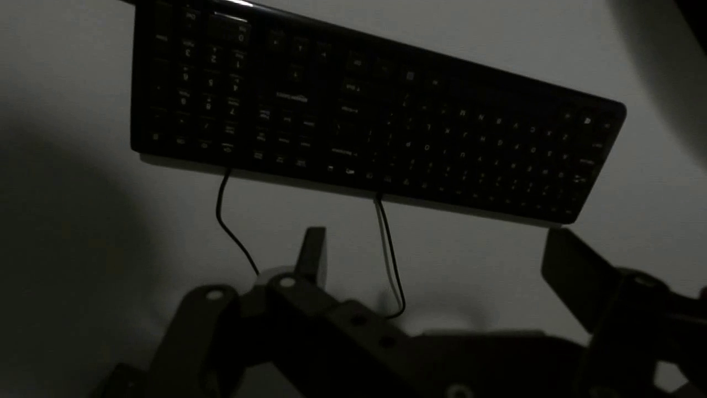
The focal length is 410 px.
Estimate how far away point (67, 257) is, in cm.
39.5
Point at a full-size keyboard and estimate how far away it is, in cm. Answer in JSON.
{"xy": [370, 113], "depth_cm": 36.0}
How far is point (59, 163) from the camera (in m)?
0.355
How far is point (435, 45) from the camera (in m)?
0.358
